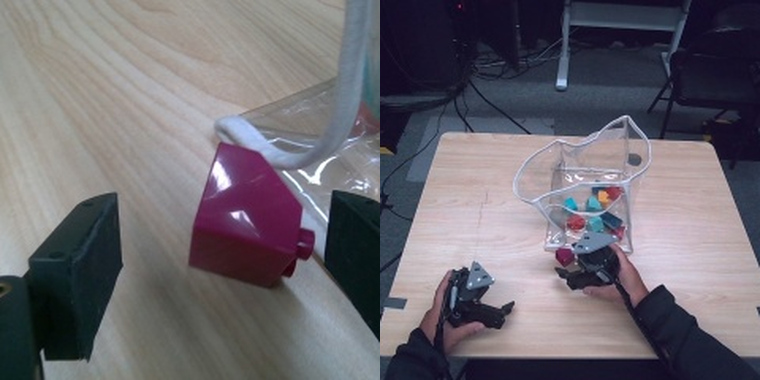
Between the magenta block near <249, 217> and pixel <154, 266>, the one lying at greater depth is pixel <154, 266>.
Between pixel <173, 301> and pixel <54, 247>, the one lying at greater depth is pixel <173, 301>.
Between pixel <84, 151> and pixel <377, 361>, the one lying at greater depth is pixel <84, 151>.
Between pixel <314, 137> and pixel <170, 292>, the one lying at greater depth is pixel <314, 137>.
Going straight from the magenta block near <249, 217> to pixel <314, 137> covers 6.9 centimeters.
Pixel <54, 247> and pixel <84, 151> sit about 8.3 centimeters from each other.
